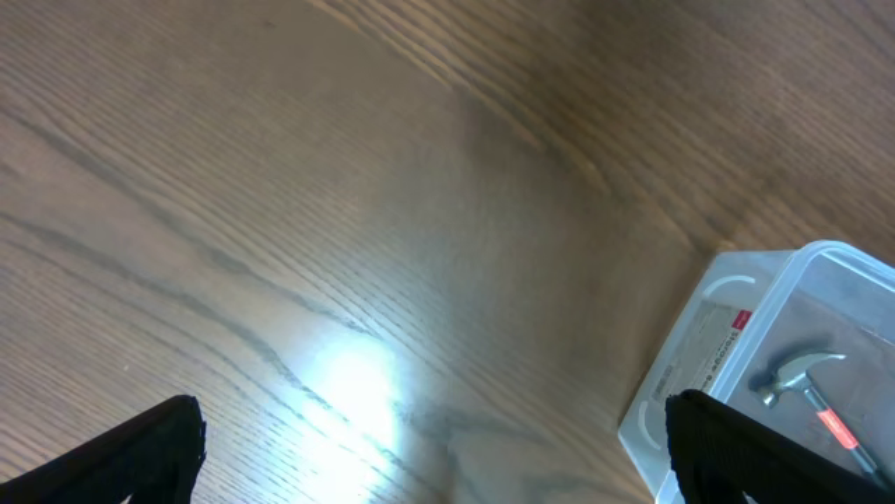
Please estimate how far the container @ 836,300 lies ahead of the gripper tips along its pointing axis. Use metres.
0.212 m
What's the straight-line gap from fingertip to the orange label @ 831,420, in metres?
0.383 m
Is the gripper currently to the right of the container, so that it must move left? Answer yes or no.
No
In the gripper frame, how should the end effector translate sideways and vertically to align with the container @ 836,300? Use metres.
Right 0.284 m / down 0.104 m
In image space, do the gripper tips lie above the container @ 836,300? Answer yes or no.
No
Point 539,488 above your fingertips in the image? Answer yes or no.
No
